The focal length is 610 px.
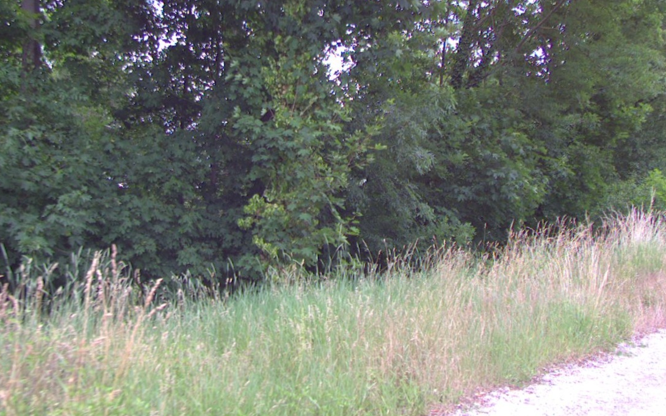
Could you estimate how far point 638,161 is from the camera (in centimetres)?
2556

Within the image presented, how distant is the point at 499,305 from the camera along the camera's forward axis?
596 centimetres

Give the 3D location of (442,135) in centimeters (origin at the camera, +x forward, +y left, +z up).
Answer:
(1464, -249, 163)

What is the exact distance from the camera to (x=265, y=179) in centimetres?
850

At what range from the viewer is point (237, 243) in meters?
10.6

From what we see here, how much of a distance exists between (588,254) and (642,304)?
4.89 feet

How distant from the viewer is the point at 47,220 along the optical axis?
7201mm

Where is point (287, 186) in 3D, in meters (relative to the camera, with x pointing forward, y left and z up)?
(8.30, 0.64, 0.28)

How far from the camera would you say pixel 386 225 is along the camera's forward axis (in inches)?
546

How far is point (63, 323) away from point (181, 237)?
10.8 feet

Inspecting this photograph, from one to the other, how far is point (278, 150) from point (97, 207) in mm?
3108

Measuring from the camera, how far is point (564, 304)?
20.9 feet

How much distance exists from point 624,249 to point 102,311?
28.3ft

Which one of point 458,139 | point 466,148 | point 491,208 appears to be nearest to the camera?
point 458,139

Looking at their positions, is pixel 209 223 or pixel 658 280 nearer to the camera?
pixel 658 280

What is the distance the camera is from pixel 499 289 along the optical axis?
6.30 meters

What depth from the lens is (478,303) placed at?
6.14 metres

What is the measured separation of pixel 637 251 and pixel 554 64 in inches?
276

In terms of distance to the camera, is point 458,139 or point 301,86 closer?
point 301,86

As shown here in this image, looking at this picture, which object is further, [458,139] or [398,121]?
[458,139]

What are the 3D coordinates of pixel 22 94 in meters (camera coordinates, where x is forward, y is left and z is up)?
(8.14, 4.43, 1.57)

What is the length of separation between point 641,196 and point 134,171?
13.8 metres

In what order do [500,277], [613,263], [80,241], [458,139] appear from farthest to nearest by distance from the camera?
1. [458,139]
2. [613,263]
3. [80,241]
4. [500,277]
